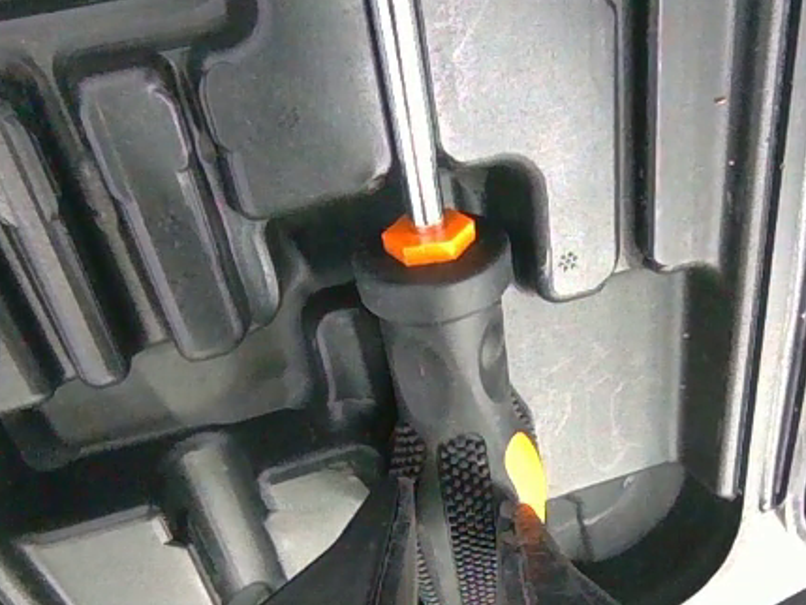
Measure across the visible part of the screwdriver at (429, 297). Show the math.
Actual size: about 2.2 cm
Edge pixels: (369, 309), (509, 282)
Apparent size = sqrt((509 - 369)^2 + (309 - 282)^2) = 143 px
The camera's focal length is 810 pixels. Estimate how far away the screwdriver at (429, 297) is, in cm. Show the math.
Depth = focal length * actual size / apparent size = 810 * 2.2 / 143 = 12.5 cm
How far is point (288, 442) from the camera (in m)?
0.145
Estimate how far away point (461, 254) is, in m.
0.125
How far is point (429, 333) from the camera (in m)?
0.128
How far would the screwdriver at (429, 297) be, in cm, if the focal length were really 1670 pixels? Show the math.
Depth = focal length * actual size / apparent size = 1670 * 2.2 / 143 = 25.7 cm
